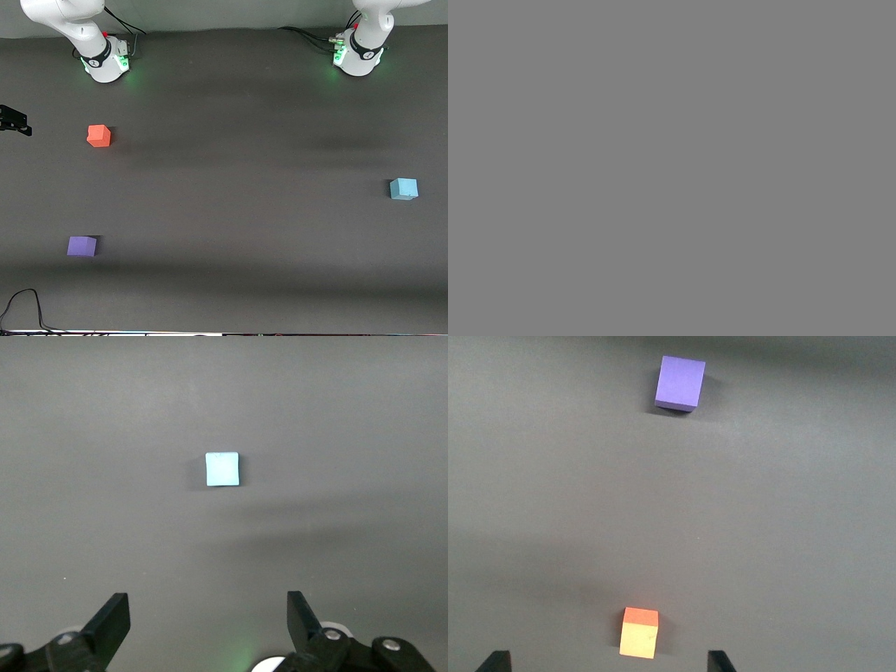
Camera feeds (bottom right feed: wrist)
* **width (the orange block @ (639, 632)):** 6.1 cm.
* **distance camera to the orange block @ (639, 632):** 57.4 cm.
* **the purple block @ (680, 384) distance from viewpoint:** 47.8 cm.
